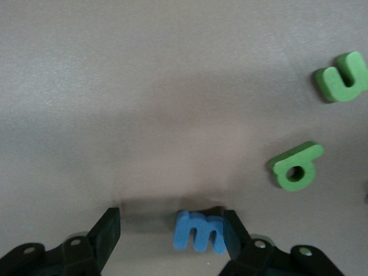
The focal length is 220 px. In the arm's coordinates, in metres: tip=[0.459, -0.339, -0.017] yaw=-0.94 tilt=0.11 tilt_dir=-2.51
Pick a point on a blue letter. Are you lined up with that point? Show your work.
Blue letter: at (199, 231)
Spot straight below the gripper: (171, 225)
Error right in the image ≈ 0.020 m
Error up in the image ≈ 0.007 m (measured parallel to the ground, though from here the point appears below the landing spot)
Image right, in the arm's axes = (cos(yaw), sin(yaw)) = (cos(-0.94), sin(-0.94)) = (0.590, -0.808)
Image up, in the arm's axes = (-sin(yaw), cos(yaw)) = (0.808, 0.590)
Move = error right × image right + error up × image up = 0.020 × (0.590, -0.808) + 0.007 × (0.808, 0.590) = (0.017, -0.012) m
New position = tip + move = (0.459, -0.339) + (0.017, -0.012) = (0.476, -0.351) m
Distance to move = √(0.017² + (-0.012)²) = 0.021 m
Lined up (within 0.02 m)? 0.021 ≥ 0.02, so no
